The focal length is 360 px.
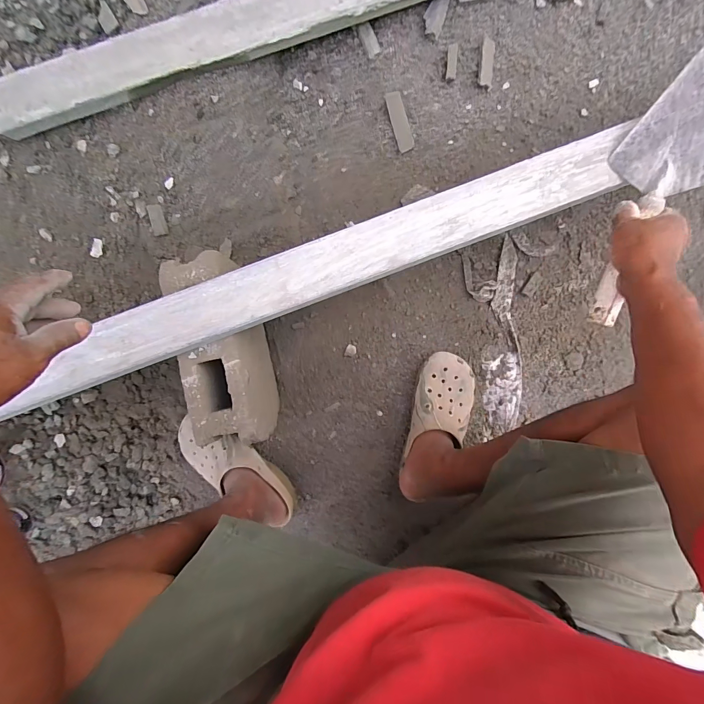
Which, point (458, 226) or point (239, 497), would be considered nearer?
point (458, 226)

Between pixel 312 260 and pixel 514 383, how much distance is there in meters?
0.472

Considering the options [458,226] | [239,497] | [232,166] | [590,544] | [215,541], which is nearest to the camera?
[590,544]

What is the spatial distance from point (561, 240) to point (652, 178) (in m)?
0.231

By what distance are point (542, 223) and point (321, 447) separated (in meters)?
0.624

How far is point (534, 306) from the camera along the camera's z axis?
709 millimetres

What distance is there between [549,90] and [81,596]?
3.337ft

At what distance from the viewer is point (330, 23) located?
0.625 metres

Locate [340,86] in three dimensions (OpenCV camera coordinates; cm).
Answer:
(-2.3, -52.0, 69.0)

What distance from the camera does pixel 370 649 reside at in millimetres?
266

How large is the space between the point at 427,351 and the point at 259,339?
33.0cm

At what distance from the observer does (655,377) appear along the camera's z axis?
0.324 m

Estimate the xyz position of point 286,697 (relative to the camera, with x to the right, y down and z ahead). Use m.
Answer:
(-0.045, 0.236, 0.248)

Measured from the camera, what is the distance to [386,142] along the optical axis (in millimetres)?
692

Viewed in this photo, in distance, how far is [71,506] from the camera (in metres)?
0.739

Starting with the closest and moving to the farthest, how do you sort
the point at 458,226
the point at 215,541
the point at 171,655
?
1. the point at 171,655
2. the point at 215,541
3. the point at 458,226

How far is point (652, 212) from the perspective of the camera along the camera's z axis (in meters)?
0.425

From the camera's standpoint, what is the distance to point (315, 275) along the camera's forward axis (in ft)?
1.619

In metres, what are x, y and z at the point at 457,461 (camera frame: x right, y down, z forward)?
(0.176, 0.181, 0.600)

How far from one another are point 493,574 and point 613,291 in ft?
1.216

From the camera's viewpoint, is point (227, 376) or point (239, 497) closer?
point (227, 376)

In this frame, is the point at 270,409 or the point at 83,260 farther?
the point at 83,260

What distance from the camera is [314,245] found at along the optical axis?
1.639ft
